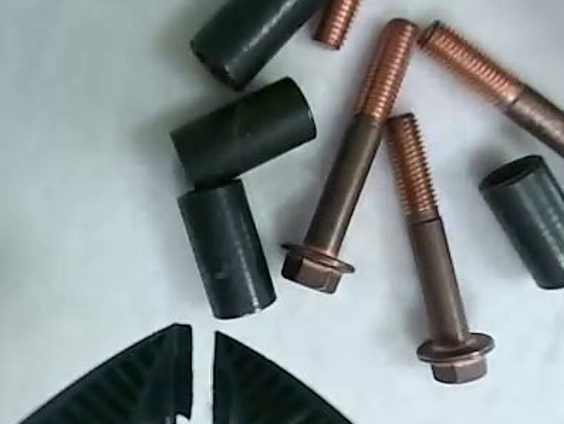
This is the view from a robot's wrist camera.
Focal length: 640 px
**Which object, the spot at (242, 152) or the spot at (553, 404), has more distance to the camera?**
the spot at (553, 404)

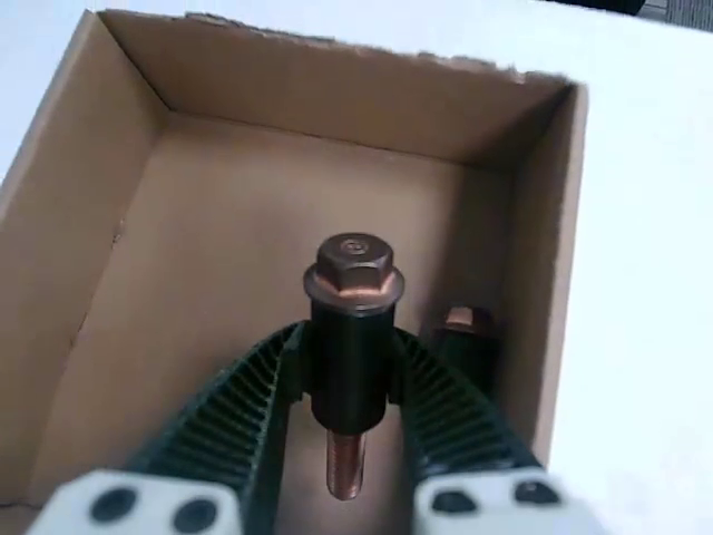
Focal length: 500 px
**Which object, the spot at (680, 519) or the spot at (230, 438), has more distance to the camera?**
the spot at (680, 519)

